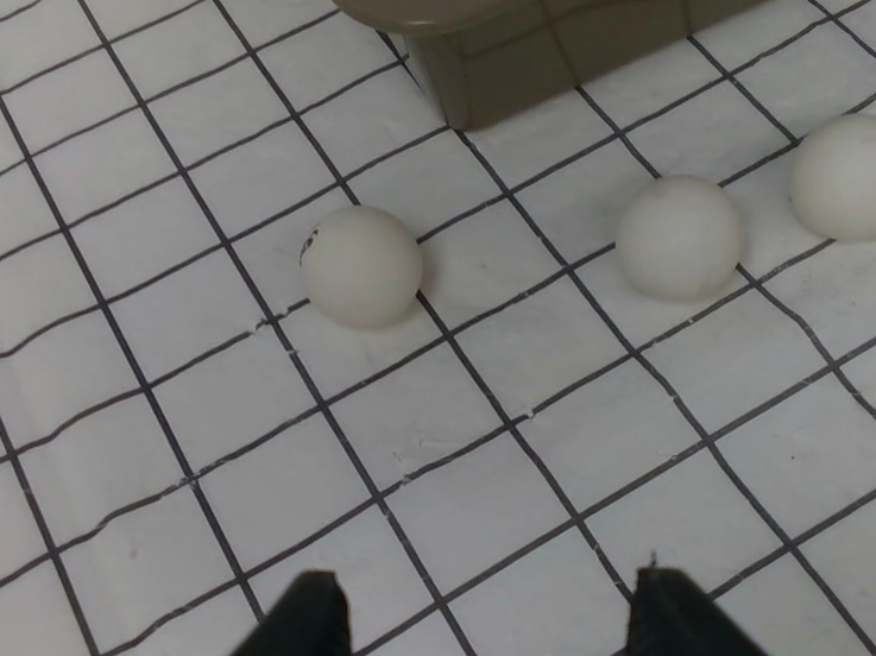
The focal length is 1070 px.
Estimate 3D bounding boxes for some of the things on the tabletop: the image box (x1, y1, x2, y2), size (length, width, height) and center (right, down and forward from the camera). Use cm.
1. white ball: [616, 176, 744, 302]; [3.7, 2.9, 3.4]; [7.7, -2.5, 34.6] cm
2. white ball: [300, 206, 423, 330]; [3.4, 3.2, 3.6]; [-2.3, -1.5, 35.1] cm

